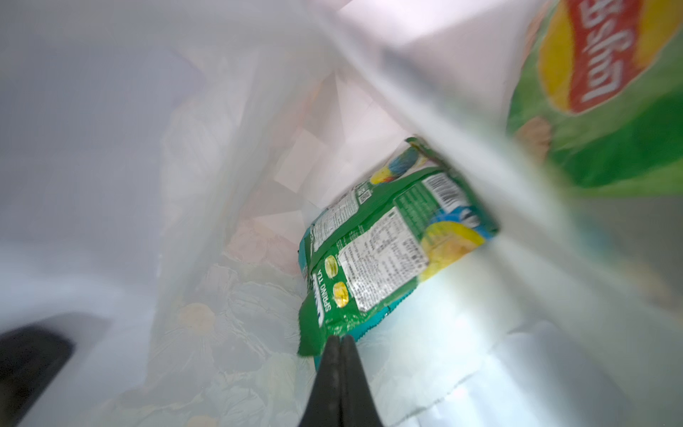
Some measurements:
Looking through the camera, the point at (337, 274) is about 0.206m away.
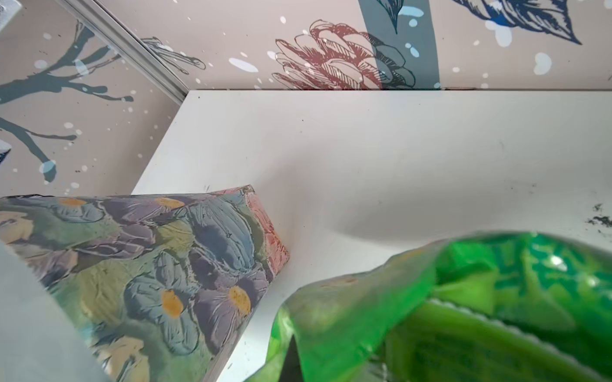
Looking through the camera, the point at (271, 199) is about 0.465m away.
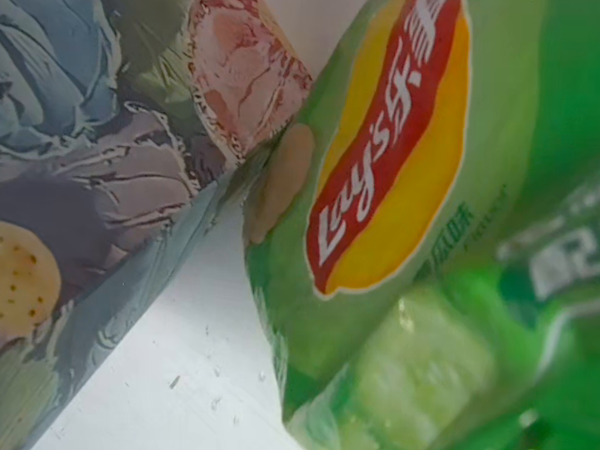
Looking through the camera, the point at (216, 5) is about 0.195m away.
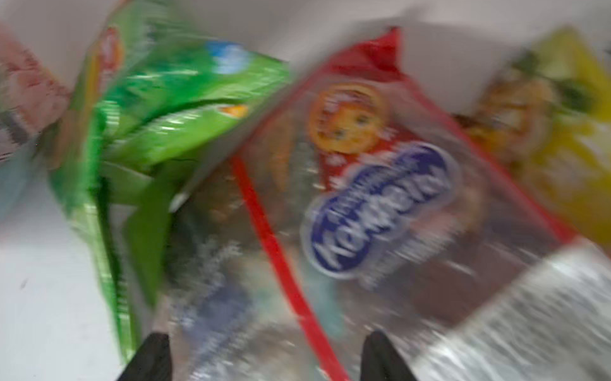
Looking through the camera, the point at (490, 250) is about 0.170m away.
